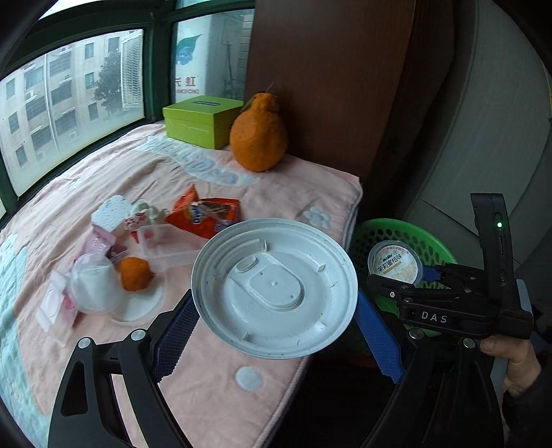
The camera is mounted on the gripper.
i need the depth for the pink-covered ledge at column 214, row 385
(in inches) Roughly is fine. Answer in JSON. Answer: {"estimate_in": 6}
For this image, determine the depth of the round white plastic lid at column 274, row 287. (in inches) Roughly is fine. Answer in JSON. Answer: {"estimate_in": 5}
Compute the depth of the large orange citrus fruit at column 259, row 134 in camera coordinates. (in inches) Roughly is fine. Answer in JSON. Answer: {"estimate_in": 13}
